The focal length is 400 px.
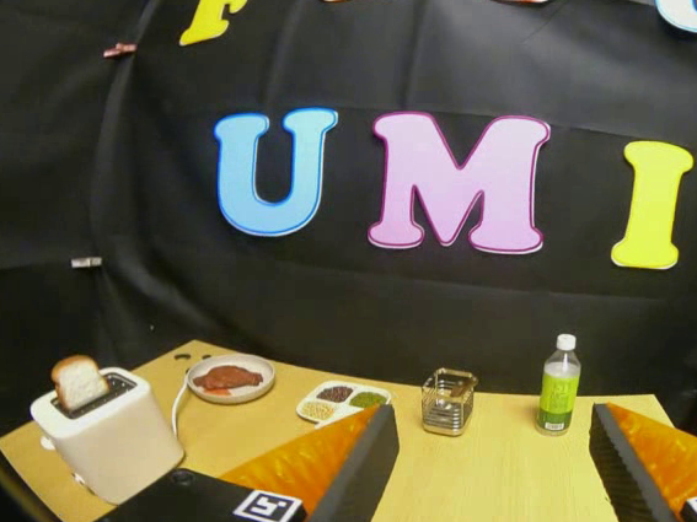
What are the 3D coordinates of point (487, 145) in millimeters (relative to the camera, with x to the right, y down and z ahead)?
(255, -257, 711)

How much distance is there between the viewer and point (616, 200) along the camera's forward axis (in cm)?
64.7

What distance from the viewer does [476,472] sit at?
1.581 ft

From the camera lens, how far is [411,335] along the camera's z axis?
0.833 metres

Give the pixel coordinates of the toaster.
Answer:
(108,434)

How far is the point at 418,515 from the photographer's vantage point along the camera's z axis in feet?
1.345

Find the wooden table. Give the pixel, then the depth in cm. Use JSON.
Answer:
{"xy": [492, 501], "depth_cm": 41.3}

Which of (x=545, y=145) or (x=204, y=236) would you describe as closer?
(x=545, y=145)

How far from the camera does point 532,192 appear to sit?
698 mm

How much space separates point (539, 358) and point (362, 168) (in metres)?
0.582

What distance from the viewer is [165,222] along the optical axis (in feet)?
3.444

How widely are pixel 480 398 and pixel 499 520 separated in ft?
1.104

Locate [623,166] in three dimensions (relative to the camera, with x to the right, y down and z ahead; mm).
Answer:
(522, -218, 629)

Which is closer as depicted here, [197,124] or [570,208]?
[570,208]

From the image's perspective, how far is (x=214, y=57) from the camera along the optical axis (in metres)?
0.921

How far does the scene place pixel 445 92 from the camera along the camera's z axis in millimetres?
725

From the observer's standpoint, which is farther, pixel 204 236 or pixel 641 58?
pixel 204 236

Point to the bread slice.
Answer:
[78, 382]

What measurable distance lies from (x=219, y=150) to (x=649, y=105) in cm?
98.7

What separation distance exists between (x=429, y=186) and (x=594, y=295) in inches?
16.56
